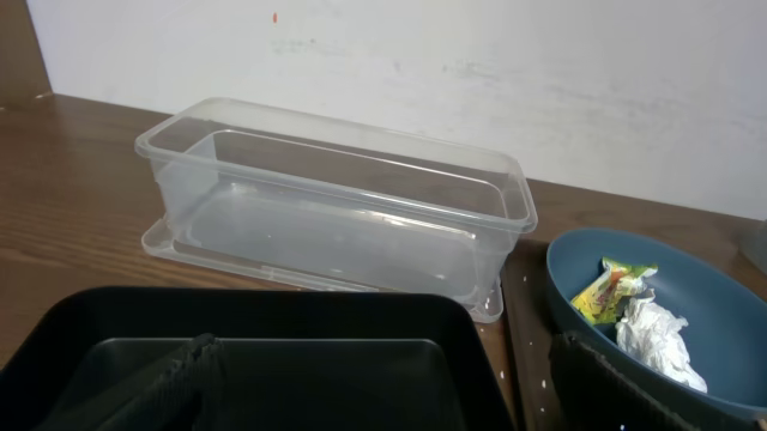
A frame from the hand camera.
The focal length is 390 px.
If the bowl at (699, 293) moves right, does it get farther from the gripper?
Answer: Yep
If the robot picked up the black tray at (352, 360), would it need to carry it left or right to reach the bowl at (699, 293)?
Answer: Right
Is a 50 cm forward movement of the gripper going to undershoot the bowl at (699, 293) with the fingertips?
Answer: Nope
